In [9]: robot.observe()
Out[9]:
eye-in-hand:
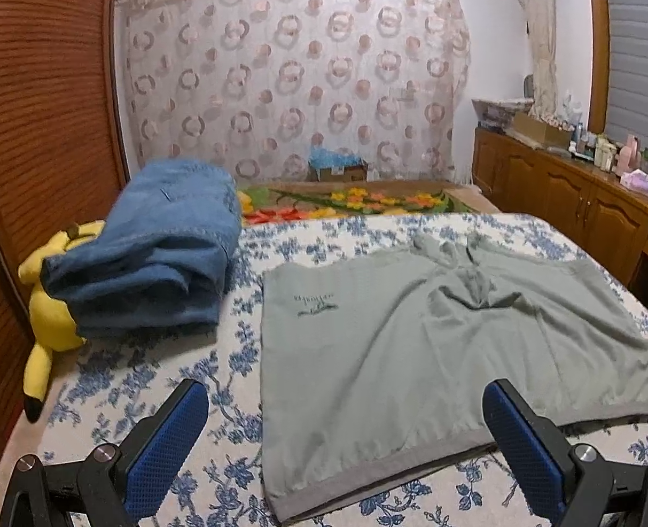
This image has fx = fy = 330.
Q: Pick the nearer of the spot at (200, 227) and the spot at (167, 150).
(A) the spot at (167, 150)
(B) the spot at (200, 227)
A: (B)
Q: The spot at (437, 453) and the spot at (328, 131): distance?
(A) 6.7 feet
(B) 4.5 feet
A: (A)
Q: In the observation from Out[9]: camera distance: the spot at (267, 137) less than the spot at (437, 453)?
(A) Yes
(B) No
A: (B)
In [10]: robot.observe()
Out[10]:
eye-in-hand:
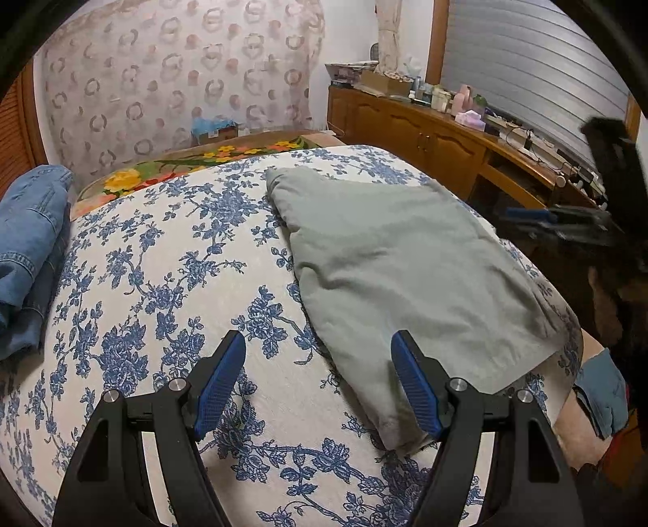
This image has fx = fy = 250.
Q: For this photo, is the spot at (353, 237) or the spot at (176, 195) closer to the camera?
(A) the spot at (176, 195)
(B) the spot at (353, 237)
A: (B)
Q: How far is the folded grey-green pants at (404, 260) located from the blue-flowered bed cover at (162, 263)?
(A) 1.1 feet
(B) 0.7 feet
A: (B)
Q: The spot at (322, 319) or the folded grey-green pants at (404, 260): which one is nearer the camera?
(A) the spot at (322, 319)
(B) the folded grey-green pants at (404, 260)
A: (A)
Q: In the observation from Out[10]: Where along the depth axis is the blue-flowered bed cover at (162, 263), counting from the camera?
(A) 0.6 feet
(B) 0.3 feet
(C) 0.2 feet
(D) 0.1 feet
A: (A)
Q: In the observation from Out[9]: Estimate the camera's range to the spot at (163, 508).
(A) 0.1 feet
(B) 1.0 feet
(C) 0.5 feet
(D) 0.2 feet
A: (C)
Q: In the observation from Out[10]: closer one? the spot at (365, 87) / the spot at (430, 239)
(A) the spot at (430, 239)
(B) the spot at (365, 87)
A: (A)
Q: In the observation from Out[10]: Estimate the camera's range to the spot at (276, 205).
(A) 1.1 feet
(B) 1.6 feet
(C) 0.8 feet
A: (C)
